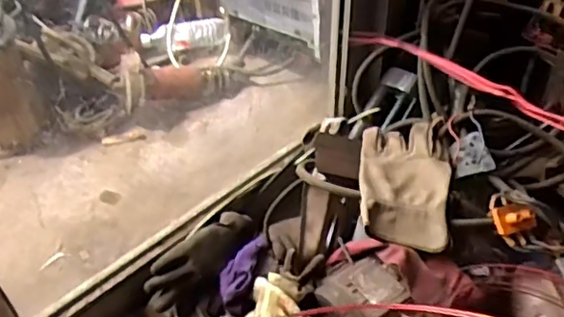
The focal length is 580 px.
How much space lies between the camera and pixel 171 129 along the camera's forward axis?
1275mm

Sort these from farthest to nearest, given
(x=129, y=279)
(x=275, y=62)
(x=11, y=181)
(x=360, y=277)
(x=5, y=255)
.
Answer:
1. (x=275, y=62)
2. (x=11, y=181)
3. (x=5, y=255)
4. (x=129, y=279)
5. (x=360, y=277)

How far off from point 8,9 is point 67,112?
233 millimetres

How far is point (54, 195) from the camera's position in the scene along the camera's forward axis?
114.6cm

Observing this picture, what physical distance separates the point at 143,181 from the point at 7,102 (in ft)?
1.052

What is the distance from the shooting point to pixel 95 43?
1.326 meters

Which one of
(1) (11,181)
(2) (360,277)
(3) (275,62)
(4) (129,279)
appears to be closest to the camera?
(2) (360,277)

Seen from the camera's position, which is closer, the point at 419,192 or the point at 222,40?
the point at 419,192

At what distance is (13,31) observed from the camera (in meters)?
1.156

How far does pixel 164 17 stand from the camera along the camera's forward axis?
1.475 meters

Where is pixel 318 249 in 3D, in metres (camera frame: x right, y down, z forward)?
(0.053, 0.132, 0.862)

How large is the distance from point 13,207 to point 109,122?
0.271 m

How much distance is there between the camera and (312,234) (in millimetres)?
862

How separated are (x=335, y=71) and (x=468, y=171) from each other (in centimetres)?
31.5

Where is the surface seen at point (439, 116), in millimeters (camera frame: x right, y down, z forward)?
(254, -69, 955)

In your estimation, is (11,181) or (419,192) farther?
(11,181)

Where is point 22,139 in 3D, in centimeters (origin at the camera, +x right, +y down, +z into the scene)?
(-54.9, -4.1, 121.7)

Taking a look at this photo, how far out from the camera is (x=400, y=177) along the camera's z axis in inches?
33.73

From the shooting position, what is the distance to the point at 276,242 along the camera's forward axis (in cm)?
95.0

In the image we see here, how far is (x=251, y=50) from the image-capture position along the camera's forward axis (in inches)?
56.38

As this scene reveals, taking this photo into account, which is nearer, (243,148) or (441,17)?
(441,17)

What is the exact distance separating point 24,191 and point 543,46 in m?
1.000

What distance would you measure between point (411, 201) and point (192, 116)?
24.88 inches
